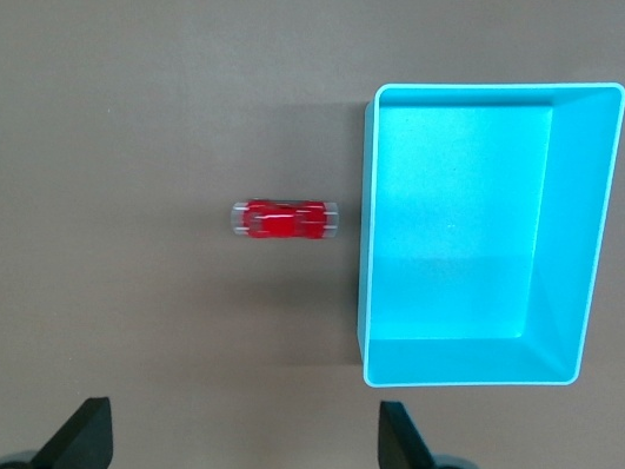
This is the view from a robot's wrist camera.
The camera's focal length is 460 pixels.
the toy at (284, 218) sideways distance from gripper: 0.020 m right
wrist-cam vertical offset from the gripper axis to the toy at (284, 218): 0.050 m up
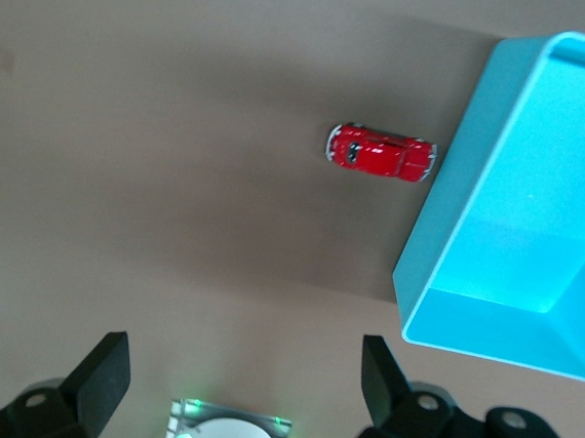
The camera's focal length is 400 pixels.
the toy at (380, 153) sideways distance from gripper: 0.121 m right
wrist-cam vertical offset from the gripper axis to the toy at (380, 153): 0.079 m up
